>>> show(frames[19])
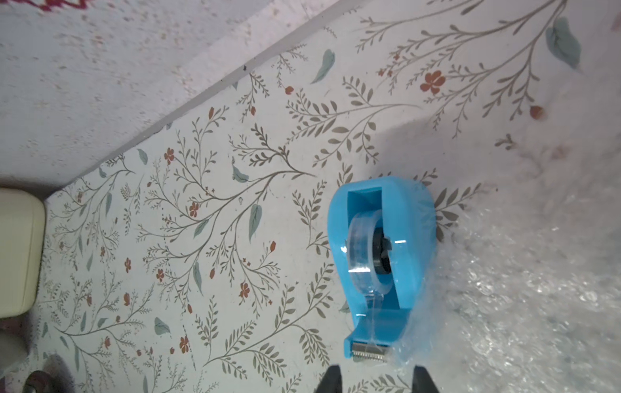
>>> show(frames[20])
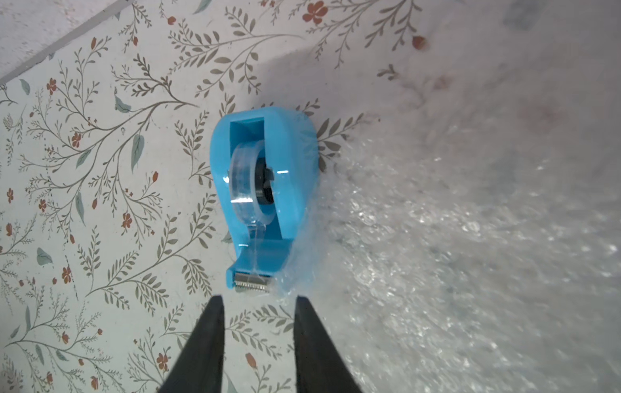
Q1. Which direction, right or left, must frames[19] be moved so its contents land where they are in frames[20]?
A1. Left.

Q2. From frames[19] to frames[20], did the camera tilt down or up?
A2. Down.

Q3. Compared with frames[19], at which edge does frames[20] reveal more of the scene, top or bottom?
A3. Bottom.

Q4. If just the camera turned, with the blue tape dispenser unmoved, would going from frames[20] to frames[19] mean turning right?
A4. No.

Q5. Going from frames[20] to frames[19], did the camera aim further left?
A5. Yes.

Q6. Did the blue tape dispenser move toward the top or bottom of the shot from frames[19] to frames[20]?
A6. Top.

